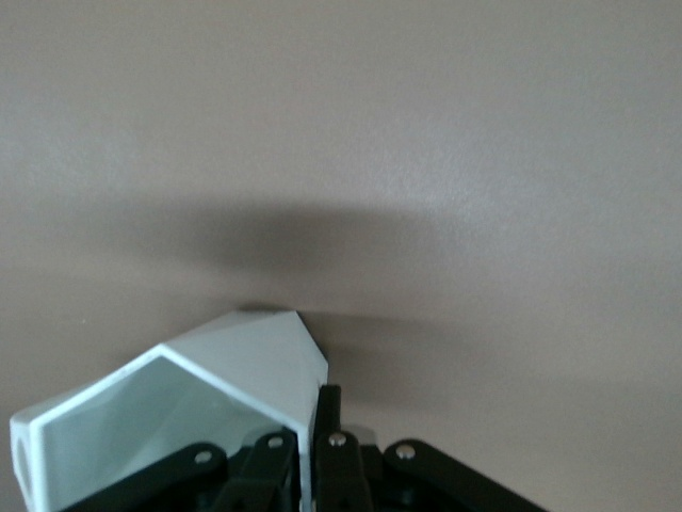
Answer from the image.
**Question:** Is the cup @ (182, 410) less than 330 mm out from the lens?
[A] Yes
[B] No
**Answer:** A

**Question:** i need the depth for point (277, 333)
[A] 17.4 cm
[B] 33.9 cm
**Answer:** A

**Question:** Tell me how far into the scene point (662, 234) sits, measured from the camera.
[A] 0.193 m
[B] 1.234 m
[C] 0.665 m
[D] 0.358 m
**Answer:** A

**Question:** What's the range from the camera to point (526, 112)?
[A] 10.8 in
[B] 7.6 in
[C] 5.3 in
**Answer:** B

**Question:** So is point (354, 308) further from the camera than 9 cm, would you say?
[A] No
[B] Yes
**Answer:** B

